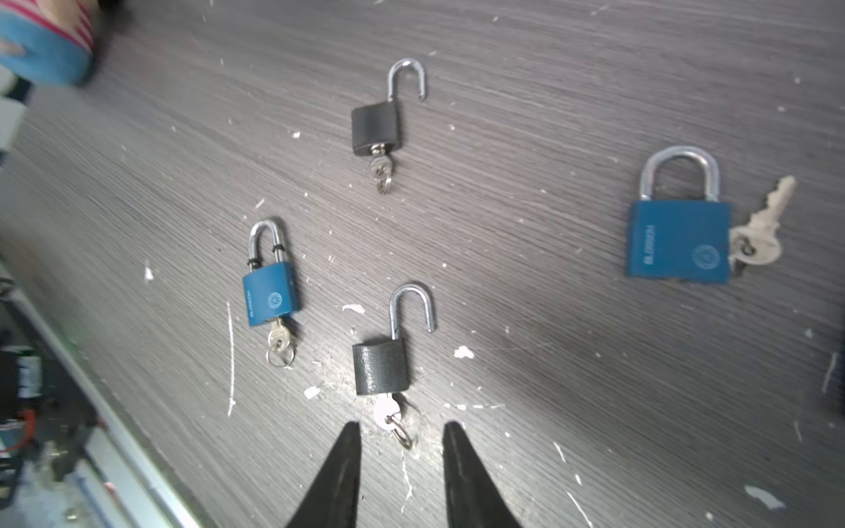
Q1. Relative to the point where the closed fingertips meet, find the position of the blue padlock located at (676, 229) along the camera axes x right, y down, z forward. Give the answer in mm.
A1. (127, -67, 42)

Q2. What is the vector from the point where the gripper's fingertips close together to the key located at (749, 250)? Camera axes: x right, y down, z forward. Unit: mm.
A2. (161, -58, 42)

